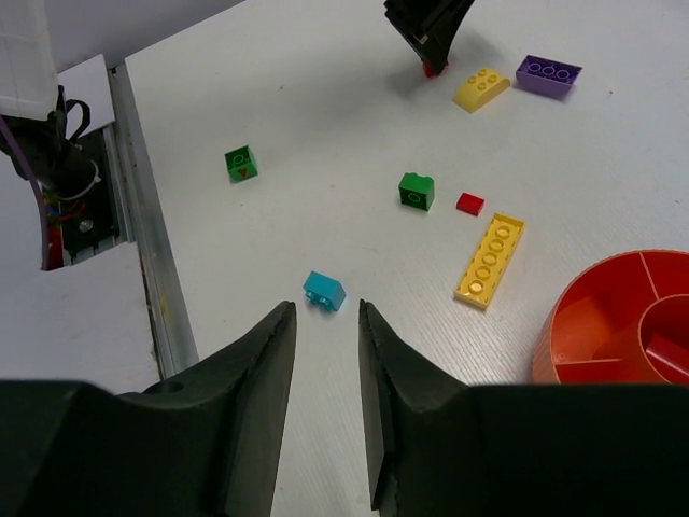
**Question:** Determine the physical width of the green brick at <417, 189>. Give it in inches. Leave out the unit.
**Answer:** 1.4

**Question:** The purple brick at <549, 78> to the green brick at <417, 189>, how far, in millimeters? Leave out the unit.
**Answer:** 216

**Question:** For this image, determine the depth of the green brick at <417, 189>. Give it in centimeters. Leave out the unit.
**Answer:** 42.6

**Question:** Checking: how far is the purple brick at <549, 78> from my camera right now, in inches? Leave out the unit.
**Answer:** 18.7

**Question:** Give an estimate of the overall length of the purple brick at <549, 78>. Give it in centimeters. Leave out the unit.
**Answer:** 6.4

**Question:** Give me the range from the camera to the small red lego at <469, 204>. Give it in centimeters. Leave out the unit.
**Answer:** 43.2

